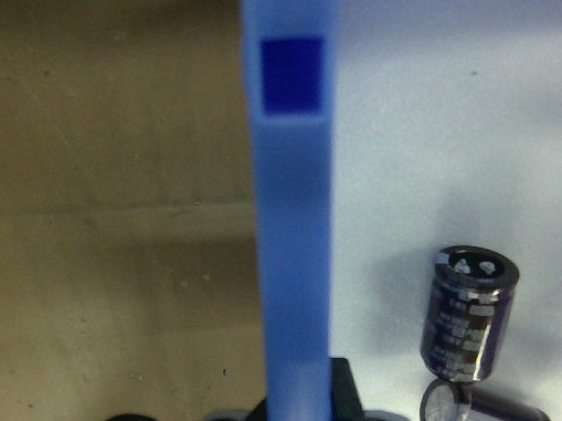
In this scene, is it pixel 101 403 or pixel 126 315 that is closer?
pixel 126 315

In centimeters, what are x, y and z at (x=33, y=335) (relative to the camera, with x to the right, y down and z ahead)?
(-15.6, 7.9, 31.5)

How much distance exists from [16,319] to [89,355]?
0.051m

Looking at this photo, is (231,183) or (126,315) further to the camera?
(126,315)

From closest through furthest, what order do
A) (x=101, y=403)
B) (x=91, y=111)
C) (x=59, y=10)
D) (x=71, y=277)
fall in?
(x=59, y=10)
(x=91, y=111)
(x=71, y=277)
(x=101, y=403)

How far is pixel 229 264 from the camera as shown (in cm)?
29.8

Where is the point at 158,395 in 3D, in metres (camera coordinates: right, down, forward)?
(-0.085, 0.128, 0.348)

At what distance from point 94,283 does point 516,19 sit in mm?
251

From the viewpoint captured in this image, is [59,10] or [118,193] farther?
[118,193]

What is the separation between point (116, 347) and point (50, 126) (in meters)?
0.150

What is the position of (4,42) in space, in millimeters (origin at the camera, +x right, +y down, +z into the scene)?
(-125, -76, 230)

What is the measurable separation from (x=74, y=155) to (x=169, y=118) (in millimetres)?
53

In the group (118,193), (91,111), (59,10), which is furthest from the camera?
(118,193)

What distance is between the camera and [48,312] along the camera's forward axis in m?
0.307

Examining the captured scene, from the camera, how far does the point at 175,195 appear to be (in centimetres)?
27.3

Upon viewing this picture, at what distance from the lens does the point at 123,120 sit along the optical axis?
0.251 meters

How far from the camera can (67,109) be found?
24.7 centimetres

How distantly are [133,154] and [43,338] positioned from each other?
0.144 meters

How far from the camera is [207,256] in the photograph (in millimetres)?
294

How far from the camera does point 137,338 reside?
1.054 ft

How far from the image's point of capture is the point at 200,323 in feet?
1.045

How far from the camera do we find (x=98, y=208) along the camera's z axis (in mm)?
274

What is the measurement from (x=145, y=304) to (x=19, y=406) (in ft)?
0.429
